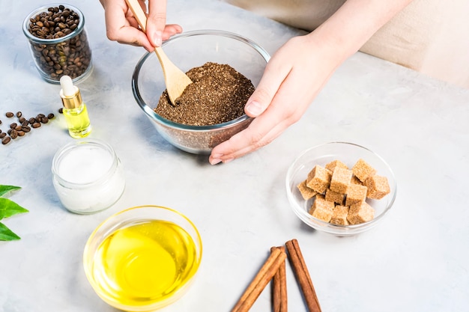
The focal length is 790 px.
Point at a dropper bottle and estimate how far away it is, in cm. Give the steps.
Location: (74, 109)
Edge pixels: (64, 75), (82, 137)
Apparent size = √((82 − 64)² + (137 − 75)²) = 65 px
True size ≈ 7.3 cm
Distance = focal length × true size / apparent size = 790 × 7.3 / 65 = 88.7 cm
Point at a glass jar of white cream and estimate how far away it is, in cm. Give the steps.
Location: (88, 176)
Edge pixels: (76, 142), (100, 210)
Apparent size = √((100 − 76)² + (210 − 142)²) = 72 px
True size ≈ 7.7 cm
Distance = focal length × true size / apparent size = 790 × 7.7 / 72 = 84.5 cm
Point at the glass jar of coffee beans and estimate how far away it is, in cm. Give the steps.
Location: (58, 42)
Edge pixels: (43, 6), (75, 81)
Apparent size = √((75 − 43)² + (81 − 6)²) = 82 px
True size ≈ 9.9 cm
Distance = focal length × true size / apparent size = 790 × 9.9 / 82 = 95.4 cm
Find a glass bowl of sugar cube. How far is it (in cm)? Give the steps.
Location: (340, 188)
Edge pixels: (285, 182), (395, 194)
Apparent size = √((395 − 285)² + (194 − 182)²) = 111 px
True size ≈ 11.9 cm
Distance = focal length × true size / apparent size = 790 × 11.9 / 111 = 84.7 cm
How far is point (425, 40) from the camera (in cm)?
100.1
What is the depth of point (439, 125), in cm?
92.8
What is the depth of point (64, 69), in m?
0.97
